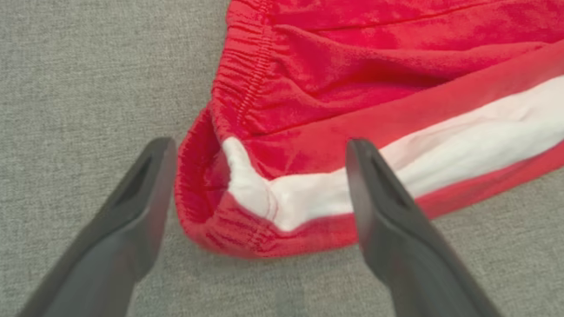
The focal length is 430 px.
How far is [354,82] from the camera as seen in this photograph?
17.1 centimetres

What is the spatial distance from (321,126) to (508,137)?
0.217 feet

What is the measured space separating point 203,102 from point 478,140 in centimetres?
10.7

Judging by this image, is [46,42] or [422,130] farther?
[46,42]

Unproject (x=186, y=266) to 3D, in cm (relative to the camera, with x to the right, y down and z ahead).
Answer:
(-3.5, 4.0, 15.8)

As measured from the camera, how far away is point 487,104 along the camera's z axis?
164 mm

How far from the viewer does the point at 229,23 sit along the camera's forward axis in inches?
6.75

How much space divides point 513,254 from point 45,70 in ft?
0.69

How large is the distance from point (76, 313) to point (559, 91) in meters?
0.18

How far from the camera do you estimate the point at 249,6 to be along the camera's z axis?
7.03 inches

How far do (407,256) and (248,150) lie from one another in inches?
2.98

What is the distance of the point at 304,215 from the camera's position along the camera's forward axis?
131 millimetres

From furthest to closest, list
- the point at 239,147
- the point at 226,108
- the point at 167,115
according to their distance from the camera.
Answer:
the point at 167,115
the point at 226,108
the point at 239,147

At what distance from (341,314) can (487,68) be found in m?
0.11

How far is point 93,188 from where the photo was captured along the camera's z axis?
15.9cm

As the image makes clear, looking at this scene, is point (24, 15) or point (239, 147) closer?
point (239, 147)

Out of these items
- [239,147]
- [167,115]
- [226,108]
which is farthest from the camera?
[167,115]

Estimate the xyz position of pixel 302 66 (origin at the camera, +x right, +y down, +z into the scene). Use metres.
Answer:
(0.008, -0.037, 0.168)

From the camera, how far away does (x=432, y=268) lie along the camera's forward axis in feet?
0.25

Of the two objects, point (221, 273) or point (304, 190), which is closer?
point (304, 190)

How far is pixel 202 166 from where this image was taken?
0.480ft

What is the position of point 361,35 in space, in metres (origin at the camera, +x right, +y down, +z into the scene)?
(0.033, -0.052, 0.179)

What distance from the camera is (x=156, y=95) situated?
17.7 centimetres
